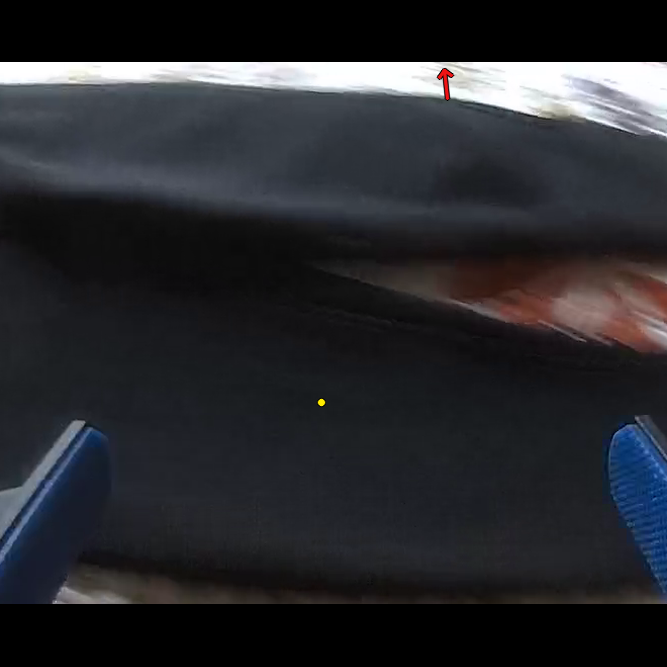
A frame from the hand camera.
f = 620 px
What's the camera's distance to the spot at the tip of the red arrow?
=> 20.7in
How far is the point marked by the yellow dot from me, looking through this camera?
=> 13.3in
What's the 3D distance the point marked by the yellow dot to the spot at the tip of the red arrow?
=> 13.9in
